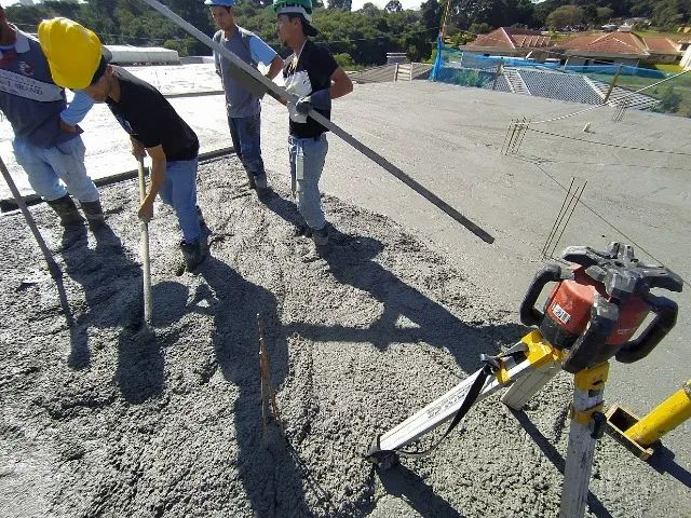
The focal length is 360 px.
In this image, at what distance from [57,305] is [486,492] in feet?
10.8

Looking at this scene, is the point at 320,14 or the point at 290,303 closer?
the point at 290,303

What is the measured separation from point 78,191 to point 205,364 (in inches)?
90.9

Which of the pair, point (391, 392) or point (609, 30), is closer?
point (391, 392)

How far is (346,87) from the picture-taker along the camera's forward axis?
9.55ft

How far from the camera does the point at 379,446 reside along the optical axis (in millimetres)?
1877

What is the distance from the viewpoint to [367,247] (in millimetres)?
3633

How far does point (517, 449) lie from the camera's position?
204cm

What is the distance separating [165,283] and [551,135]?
8.04m

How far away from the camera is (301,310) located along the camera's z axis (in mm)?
2902

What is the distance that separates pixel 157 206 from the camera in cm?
411

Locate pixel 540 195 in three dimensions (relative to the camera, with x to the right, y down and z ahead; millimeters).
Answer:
(2746, -890, 5004)

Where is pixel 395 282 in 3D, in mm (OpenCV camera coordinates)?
(454, 210, 3213)

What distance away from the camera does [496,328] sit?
280cm

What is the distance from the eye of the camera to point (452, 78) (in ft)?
43.5

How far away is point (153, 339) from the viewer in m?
2.58

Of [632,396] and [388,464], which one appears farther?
[632,396]

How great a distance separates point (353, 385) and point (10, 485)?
1.88 m

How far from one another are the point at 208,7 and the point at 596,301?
4002 mm

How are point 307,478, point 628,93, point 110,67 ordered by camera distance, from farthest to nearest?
1. point 628,93
2. point 110,67
3. point 307,478

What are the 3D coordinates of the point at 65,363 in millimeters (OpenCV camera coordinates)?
(-1893, 704, 2398)

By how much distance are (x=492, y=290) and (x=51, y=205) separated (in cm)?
424

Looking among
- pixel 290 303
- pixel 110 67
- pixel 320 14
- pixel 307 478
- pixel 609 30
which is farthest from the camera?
pixel 320 14
